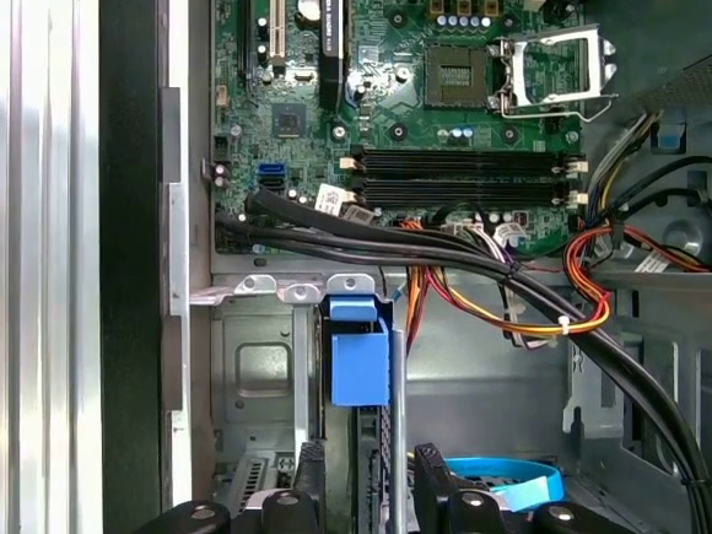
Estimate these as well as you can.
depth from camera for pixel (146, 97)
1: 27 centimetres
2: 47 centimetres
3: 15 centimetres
3

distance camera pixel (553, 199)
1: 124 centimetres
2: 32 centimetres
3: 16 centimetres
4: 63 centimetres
2

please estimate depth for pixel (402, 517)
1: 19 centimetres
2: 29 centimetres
1

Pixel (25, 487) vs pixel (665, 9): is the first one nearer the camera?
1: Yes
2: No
2

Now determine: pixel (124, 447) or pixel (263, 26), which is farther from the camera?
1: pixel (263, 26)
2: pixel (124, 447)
1

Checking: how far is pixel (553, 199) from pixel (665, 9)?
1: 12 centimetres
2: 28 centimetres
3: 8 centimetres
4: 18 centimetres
1

